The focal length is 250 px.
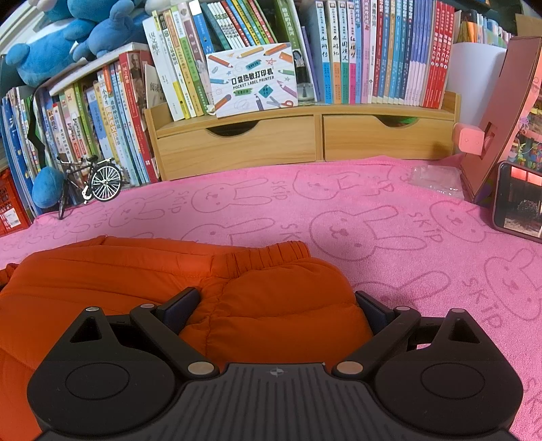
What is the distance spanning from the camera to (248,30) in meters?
0.295

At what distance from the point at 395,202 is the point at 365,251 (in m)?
0.092

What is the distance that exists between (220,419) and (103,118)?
1.540 feet

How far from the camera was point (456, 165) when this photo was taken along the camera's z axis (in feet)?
0.986

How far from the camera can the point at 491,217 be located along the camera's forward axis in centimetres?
20.2

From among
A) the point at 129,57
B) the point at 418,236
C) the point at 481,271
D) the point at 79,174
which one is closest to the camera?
the point at 481,271

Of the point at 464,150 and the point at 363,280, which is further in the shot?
the point at 464,150

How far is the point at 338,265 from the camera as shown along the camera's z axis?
19.3cm

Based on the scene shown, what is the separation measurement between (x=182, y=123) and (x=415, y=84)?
374mm

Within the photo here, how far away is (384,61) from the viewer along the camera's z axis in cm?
29.6

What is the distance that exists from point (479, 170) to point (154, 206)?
417mm

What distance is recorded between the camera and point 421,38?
265 mm

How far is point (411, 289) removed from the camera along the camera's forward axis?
162mm

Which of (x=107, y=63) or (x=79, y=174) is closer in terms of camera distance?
(x=107, y=63)

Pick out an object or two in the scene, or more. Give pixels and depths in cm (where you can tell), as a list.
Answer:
- cuff (271, 253)
- cardboard stand (501, 119)
- pink rabbit-print cloth (373, 231): 22.1 cm
- phone (518, 200)
- orange padded garment (136, 271)

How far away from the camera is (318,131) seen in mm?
326

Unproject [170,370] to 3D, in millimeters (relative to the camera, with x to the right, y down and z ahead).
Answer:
(-26, 34, 53)

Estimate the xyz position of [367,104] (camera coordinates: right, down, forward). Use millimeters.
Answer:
(133, -188, 322)
